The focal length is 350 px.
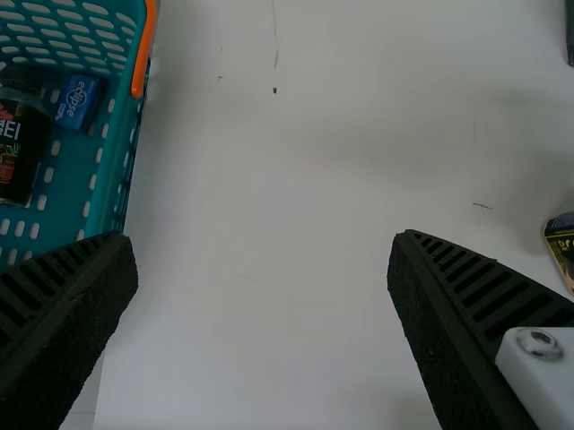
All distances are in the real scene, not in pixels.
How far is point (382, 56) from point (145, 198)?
29.9cm

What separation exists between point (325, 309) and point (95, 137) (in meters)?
0.37

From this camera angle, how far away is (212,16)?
37.4 centimetres

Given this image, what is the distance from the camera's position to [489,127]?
400mm

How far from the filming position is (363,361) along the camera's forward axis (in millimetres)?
340

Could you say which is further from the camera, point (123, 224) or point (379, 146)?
point (379, 146)

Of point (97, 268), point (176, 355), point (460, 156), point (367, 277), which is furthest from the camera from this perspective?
point (460, 156)

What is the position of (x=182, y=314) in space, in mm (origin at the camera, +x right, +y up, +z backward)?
(-97, -98, -324)

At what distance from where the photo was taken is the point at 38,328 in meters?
0.07

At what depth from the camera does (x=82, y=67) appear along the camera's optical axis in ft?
1.50

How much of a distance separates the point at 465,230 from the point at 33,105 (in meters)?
0.52

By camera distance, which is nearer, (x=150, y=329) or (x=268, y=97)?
(x=150, y=329)

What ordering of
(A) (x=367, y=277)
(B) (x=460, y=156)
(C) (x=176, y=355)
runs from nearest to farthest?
(C) (x=176, y=355) < (A) (x=367, y=277) < (B) (x=460, y=156)

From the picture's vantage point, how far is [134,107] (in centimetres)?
30.9

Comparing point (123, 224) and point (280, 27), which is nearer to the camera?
point (123, 224)

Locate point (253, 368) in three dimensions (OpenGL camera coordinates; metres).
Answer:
(-0.032, -0.149, -0.325)

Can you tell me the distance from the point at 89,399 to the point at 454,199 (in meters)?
0.42

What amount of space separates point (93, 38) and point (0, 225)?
0.26 metres

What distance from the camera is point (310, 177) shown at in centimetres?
36.2

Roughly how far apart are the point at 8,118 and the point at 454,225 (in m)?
0.51

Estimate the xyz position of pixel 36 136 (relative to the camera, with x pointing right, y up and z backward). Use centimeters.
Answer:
(-30.2, 8.8, -41.7)

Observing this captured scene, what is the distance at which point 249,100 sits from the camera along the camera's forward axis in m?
0.37

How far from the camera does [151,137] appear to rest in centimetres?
34.6
